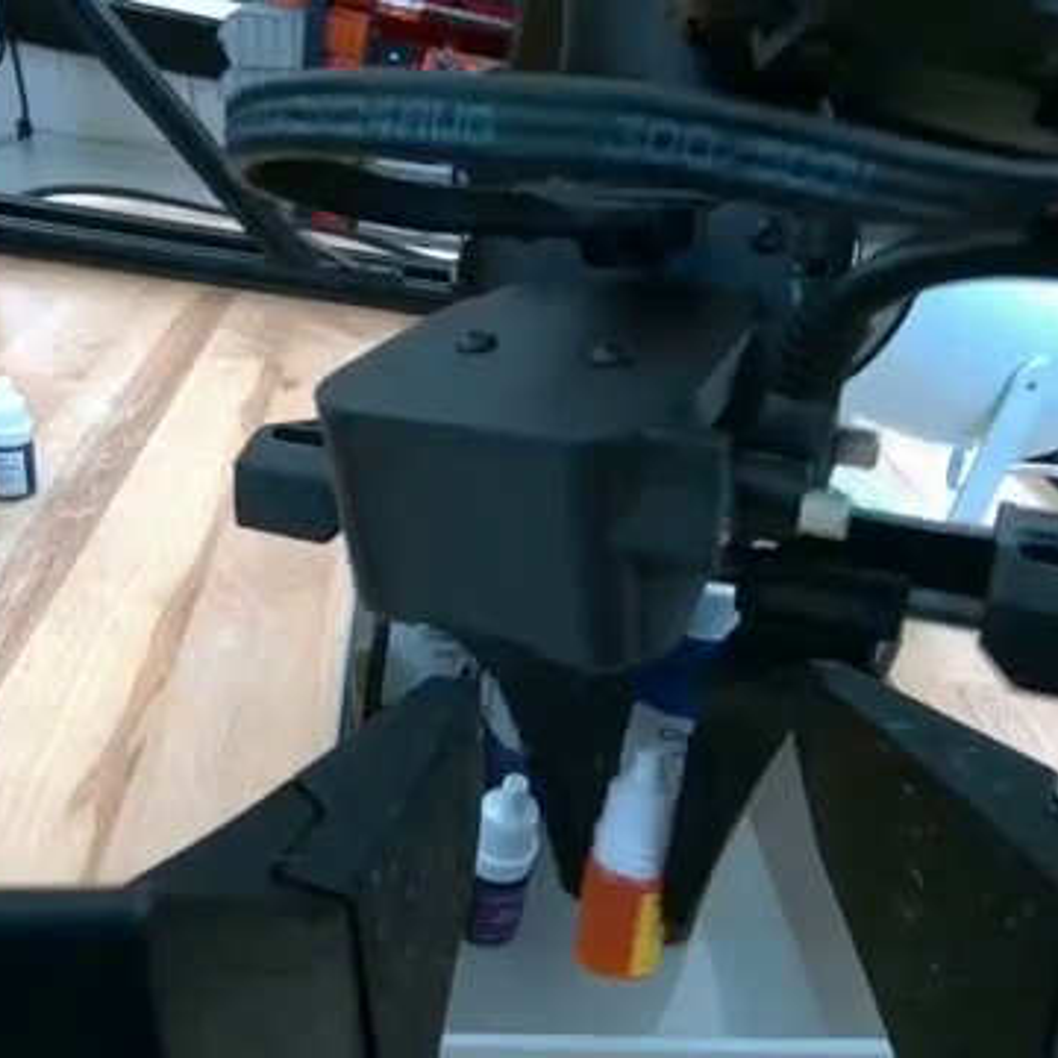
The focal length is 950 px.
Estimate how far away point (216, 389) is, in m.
0.50
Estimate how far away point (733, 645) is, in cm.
17.1
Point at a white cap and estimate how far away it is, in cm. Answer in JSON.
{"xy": [509, 812], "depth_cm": 22.2}
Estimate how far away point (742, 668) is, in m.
0.17
